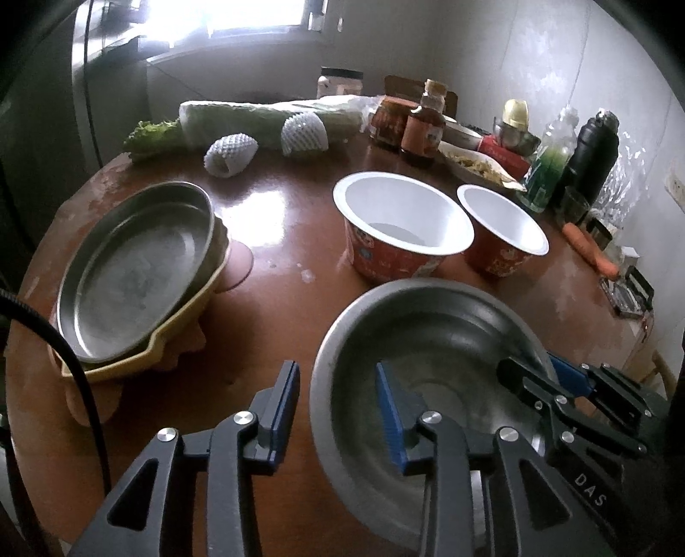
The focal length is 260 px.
Query: What's the camera's distance to point (470,281)? Answer in cm.
Result: 22.1 cm
Query: Let me check the distance from point (545,336) to point (470,281). Answer in cm.
Result: 9.7 cm
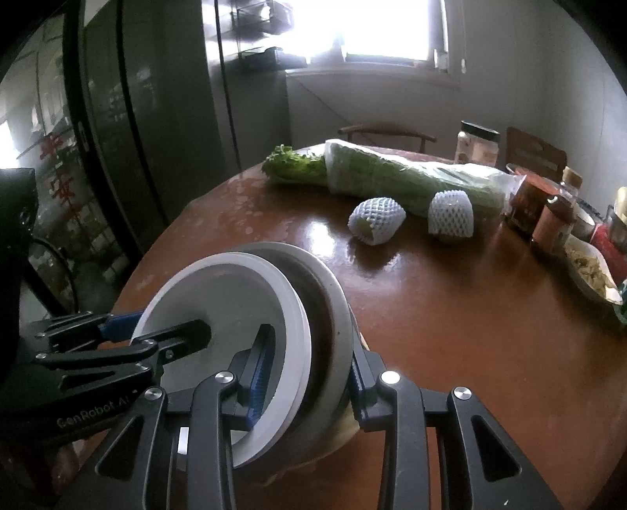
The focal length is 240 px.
Query: What's the camera's distance to point (266,315)? Answer in cm.
Result: 13.2 cm
Query: Let me check the distance from point (266,315) to point (169,163). Answer in cm.
Result: 99.3 cm
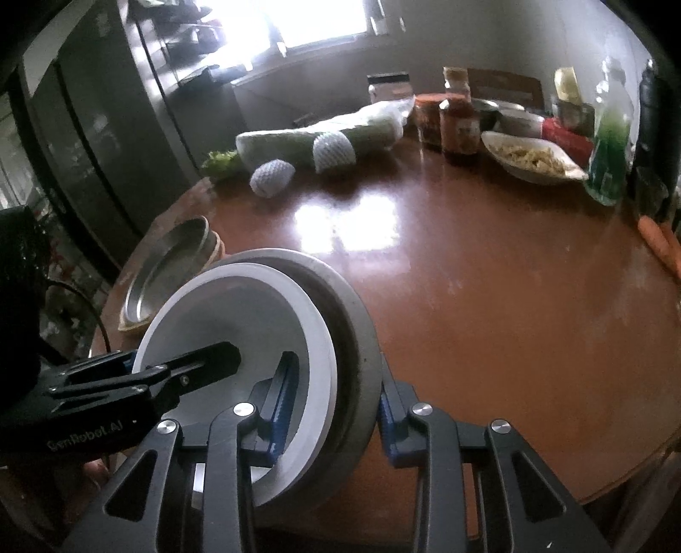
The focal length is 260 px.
Query: What's the camera's distance to point (243,101)? Answer in cm.
Result: 108.9 cm
Query: Let me check the distance from point (167,347) to point (278,356). Answer in cm.
Result: 6.2 cm
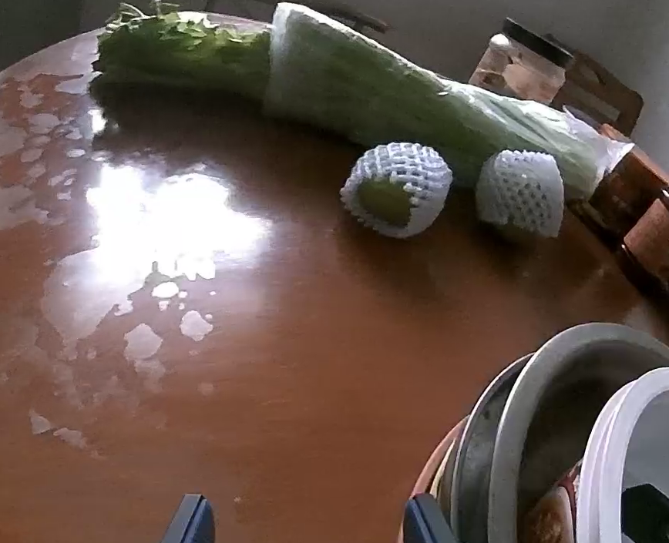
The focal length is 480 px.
Query: What's the camera's distance to point (564,122)? Answer in cm.
Result: 36.9 cm
Query: Let me check the distance from point (564,122) to point (473,32). Answer in cm.
Result: 105.6 cm
